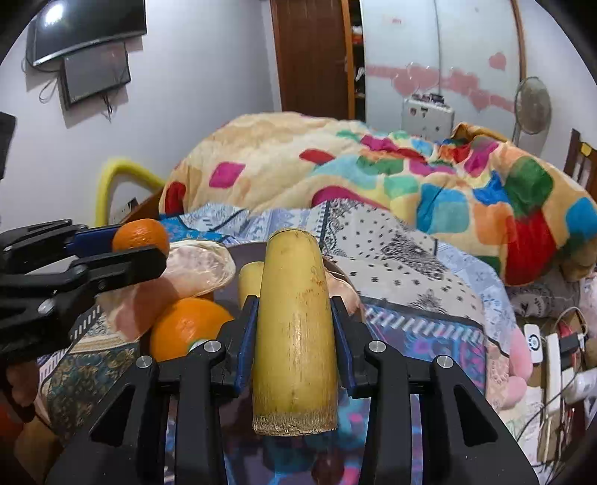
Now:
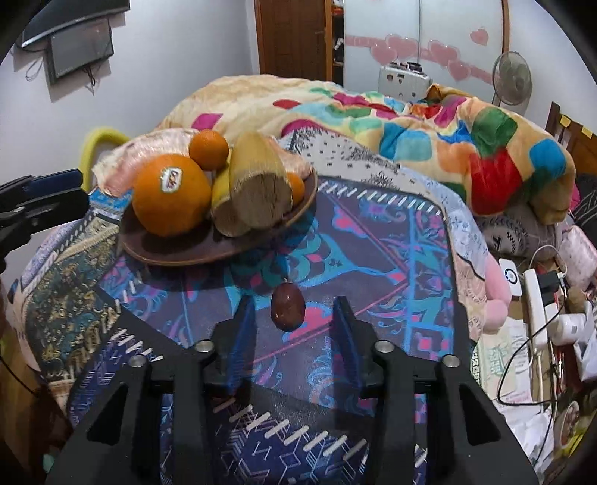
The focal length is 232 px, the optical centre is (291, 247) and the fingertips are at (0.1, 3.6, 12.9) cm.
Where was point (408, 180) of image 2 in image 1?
[456, 296]
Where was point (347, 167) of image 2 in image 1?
[394, 284]
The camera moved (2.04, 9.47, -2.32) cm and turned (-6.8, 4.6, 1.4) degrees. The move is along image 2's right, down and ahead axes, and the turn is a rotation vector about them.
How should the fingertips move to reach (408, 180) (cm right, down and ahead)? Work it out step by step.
Same point in image 1: (456, 296)
Lens distortion: too large to triangulate
Depth by eye ≈ 22.0 cm
Right of the camera ≈ 12.7 cm
Down from the camera ≈ -7.3 cm
From the fingertips = (right, down, depth) - fingertips = (12.7, -7.3, 22.0) - (0.1, 3.6, 12.9) = (12.6, -10.9, 9.1) cm
Between the fingers? no
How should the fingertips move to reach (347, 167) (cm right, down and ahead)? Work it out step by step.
Same point in image 1: (394, 284)
Lens distortion: too large to triangulate
Depth by eye ≈ 23.4 cm
Right of the camera ≈ 6.0 cm
Down from the camera ≈ -8.7 cm
From the fingertips = (right, down, depth) - fingertips = (6.0, -8.7, 23.4) - (0.1, 3.6, 12.9) = (5.9, -12.3, 10.5) cm
Between the fingers? no
